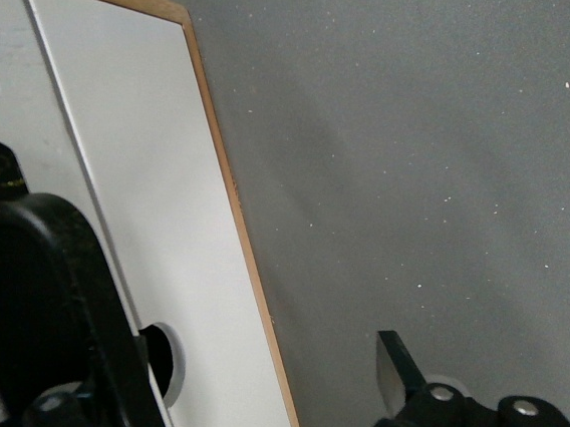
The camera is separated from the handle at 45,307 by 11.9 centimetres.
The depth of the surface at 452,378 is 25.0 centimetres.
The direct distance between the surface at 150,361 and the handle at 45,307 works out to 6.0 centimetres.
Weighing the surface at 150,361 against the surface at 7,225 for camera distance, the nearer is the surface at 7,225.
The distance from the camera to the surface at 323,359 is 27.8 centimetres.
The depth of the surface at 55,271 is 10.5 centimetres.
